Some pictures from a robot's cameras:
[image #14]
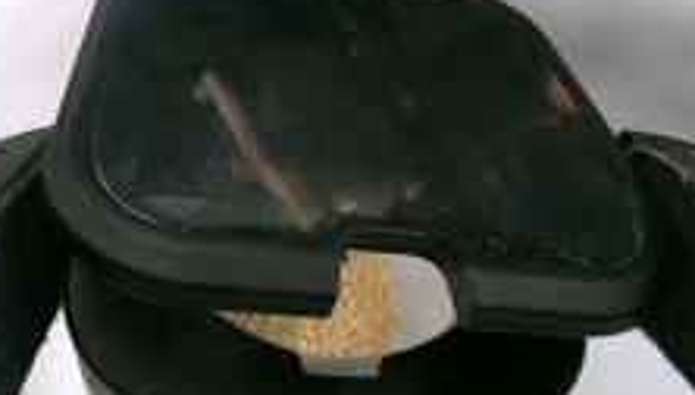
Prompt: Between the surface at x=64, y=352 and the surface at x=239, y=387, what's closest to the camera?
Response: surface at x=239, y=387

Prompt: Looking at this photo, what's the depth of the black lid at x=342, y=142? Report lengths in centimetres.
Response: 8.1

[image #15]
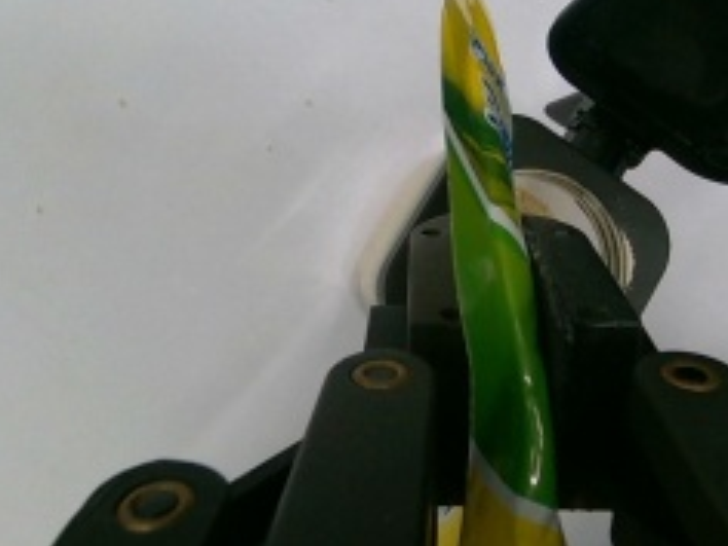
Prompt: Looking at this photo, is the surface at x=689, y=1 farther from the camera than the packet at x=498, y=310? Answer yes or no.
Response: Yes.

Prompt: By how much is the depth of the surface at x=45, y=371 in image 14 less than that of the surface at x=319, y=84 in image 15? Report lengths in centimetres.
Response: 10.7

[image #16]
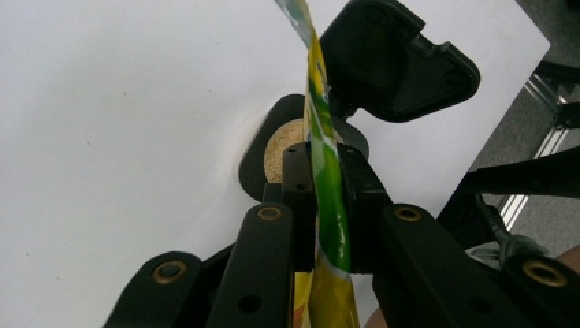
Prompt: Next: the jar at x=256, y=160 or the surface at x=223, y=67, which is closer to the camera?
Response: jar at x=256, y=160

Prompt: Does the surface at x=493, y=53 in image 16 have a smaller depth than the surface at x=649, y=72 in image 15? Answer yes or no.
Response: No.

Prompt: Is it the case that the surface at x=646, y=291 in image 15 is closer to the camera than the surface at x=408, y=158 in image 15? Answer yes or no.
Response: Yes.

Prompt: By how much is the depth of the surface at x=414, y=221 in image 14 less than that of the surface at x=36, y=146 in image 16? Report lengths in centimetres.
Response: 15.0

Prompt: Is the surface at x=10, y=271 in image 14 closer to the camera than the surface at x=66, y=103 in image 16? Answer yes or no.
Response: Yes.

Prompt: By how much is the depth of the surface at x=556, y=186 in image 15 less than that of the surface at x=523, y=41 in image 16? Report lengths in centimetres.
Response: 13.9

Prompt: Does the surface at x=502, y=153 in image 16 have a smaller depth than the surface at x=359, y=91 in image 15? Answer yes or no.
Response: No.

